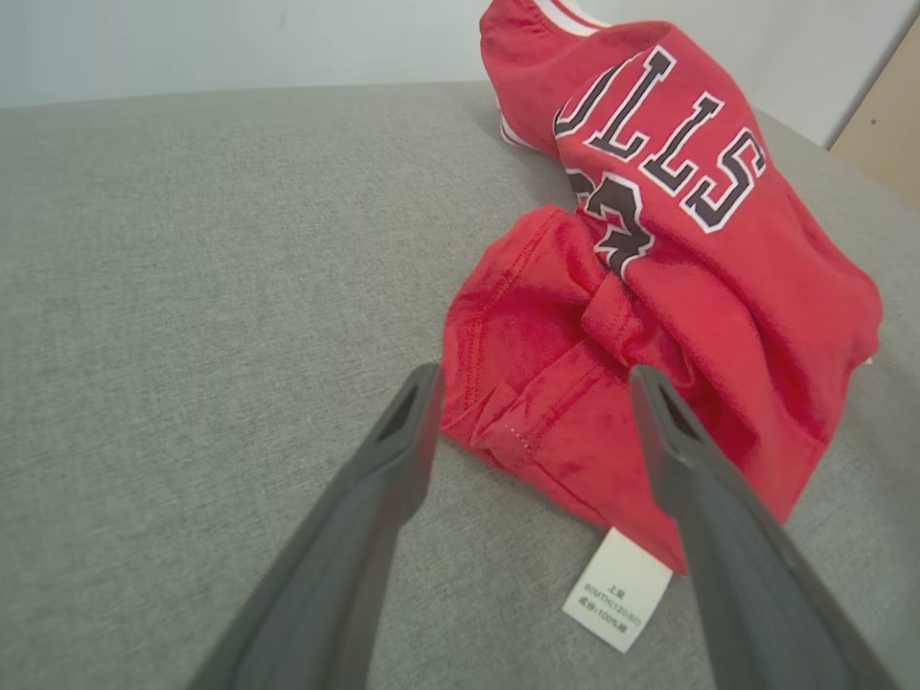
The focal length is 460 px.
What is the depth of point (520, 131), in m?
0.301
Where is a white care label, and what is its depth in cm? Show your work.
Location: (619, 590)
Endpoints: (590, 632), (646, 552)
Apparent span = sqrt((646 - 590)^2 + (632 - 552)^2) = 98 px
Actual span ≈ 3.3 cm
Depth = focal length * actual span / apparent span = 460 * 3.3 / 98 = 15.5 cm
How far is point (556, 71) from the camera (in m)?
0.260
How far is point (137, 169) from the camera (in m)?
0.228
